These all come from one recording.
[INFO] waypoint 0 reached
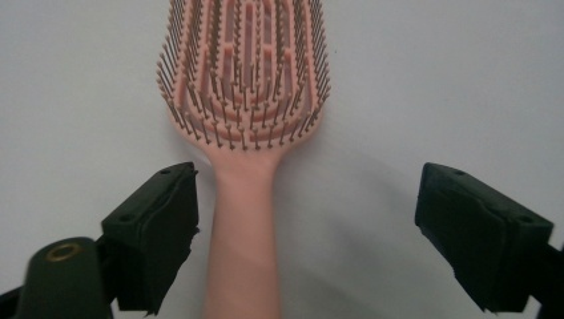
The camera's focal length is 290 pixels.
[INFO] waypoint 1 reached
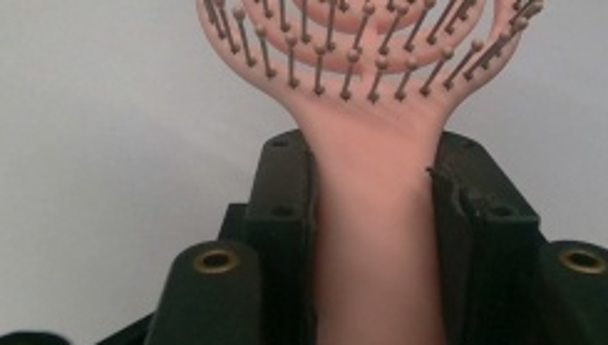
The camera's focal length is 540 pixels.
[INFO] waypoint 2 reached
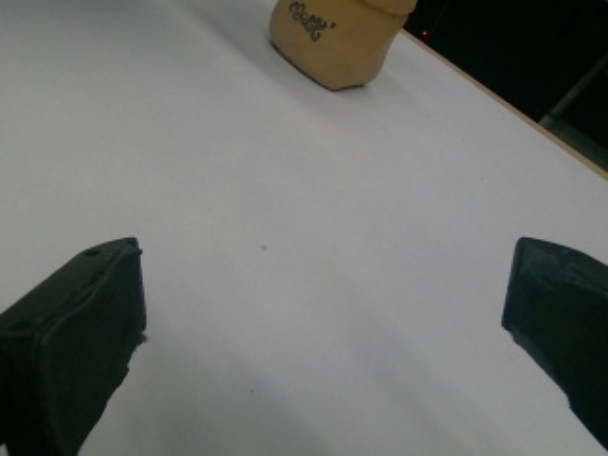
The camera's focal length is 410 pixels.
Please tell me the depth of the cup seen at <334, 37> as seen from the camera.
The camera sees the cup seen at <334, 37> at a depth of 25.8 cm.

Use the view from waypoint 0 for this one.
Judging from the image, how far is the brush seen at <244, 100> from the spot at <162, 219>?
The spot at <162, 219> lies at a distance from the brush seen at <244, 100> of about 4.9 cm.

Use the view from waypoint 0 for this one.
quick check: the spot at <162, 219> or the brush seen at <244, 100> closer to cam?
Of the spot at <162, 219> and the brush seen at <244, 100>, nearest the camera position is the spot at <162, 219>.

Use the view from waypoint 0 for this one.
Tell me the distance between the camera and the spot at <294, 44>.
The spot at <294, 44> sits 11.5 cm from the camera.

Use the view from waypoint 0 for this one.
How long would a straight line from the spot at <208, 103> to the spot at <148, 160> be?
In the real scene, the spot at <208, 103> and the spot at <148, 160> are separated by 4.7 cm, point to point.

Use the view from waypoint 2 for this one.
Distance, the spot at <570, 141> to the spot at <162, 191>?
The actual distance between the spot at <570, 141> and the spot at <162, 191> is close to 172.8 cm.

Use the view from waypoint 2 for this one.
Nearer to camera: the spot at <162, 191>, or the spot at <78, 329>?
Of the spot at <162, 191> and the spot at <78, 329>, the one in front from the camera's view is the spot at <78, 329>.

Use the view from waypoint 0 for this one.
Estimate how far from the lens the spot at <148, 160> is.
The camera is separated from the spot at <148, 160> by 12.7 cm.

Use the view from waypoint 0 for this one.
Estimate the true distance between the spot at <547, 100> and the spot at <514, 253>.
A string stretched from the spot at <547, 100> to the spot at <514, 253> would measure 15.0 cm.

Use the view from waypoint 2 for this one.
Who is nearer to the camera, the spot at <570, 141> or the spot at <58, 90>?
When the spot at <570, 141> and the spot at <58, 90> are compared by distance to the camera, the closer is the spot at <58, 90>.

